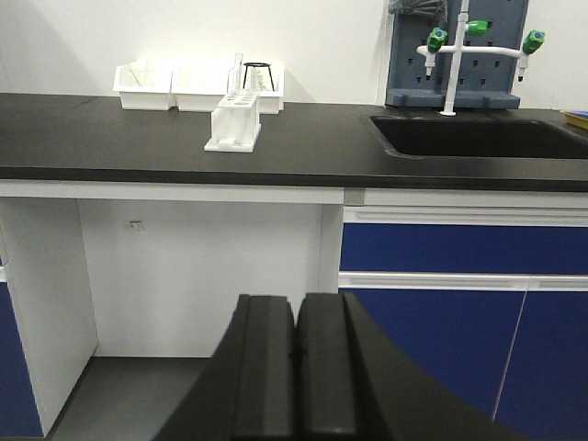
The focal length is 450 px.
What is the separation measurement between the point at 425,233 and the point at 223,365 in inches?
33.11

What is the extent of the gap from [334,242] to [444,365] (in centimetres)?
36.1

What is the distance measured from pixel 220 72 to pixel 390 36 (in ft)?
1.78

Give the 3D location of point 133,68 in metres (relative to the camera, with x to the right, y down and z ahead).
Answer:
(-0.465, -0.402, 1.336)

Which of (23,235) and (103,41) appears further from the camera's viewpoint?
(103,41)

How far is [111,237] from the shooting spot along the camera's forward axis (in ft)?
4.07

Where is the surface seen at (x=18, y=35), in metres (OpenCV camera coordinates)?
(-0.842, -0.525, 1.409)

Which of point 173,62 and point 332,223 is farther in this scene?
point 173,62

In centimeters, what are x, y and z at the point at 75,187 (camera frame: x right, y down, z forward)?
(-38.8, -3.3, 81.7)

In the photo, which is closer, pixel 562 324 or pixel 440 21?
pixel 562 324

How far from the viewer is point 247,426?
0.226 ft

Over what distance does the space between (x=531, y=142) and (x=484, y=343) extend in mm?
640

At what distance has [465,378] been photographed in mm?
1013

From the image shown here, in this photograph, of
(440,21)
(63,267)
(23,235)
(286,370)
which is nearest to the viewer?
(286,370)

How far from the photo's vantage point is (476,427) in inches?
2.60

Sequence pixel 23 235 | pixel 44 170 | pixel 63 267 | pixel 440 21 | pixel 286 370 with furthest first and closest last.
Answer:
pixel 440 21
pixel 63 267
pixel 23 235
pixel 44 170
pixel 286 370

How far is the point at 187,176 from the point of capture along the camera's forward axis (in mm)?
811

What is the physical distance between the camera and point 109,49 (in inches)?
56.19

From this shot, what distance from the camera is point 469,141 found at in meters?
1.32

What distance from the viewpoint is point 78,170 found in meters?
0.80

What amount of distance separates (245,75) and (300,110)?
0.662ft

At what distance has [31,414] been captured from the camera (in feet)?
3.46

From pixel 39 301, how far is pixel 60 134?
14.99 inches
